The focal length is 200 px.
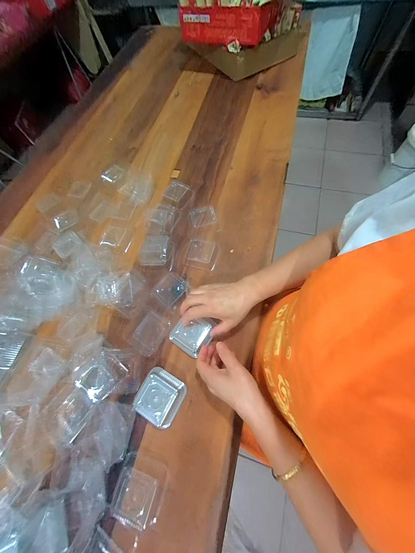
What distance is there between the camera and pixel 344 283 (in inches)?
7.82

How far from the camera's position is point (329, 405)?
17.3 centimetres

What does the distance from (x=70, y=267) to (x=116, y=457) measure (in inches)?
15.64

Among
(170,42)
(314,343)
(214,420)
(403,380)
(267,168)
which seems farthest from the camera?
(170,42)

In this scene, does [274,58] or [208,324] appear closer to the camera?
[208,324]

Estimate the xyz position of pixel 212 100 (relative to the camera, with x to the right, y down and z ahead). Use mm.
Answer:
(20, -658, 733)

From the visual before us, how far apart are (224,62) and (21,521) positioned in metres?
1.298

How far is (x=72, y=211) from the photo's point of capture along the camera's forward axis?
582mm

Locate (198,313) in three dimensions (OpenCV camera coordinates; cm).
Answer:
(-1.7, 7.0, 37.3)

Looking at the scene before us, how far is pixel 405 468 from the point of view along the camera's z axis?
124mm

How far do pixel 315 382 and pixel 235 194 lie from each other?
52.4 cm

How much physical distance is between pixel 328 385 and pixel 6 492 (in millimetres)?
502

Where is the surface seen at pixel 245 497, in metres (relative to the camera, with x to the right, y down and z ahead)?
(0.166, 0.957, 0.857)

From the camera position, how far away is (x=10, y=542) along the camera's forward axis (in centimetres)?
27.5

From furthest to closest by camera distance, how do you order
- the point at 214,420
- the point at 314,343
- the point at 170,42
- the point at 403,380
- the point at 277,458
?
1. the point at 170,42
2. the point at 214,420
3. the point at 277,458
4. the point at 314,343
5. the point at 403,380

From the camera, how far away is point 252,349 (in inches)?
16.33

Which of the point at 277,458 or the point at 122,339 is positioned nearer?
the point at 277,458

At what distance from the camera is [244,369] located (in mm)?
318

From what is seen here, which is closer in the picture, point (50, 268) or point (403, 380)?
point (403, 380)

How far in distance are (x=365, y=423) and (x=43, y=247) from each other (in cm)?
73.1

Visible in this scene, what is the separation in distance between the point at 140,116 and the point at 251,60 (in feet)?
1.446

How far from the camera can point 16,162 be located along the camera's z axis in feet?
4.247

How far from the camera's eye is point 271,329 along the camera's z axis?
1.133 feet
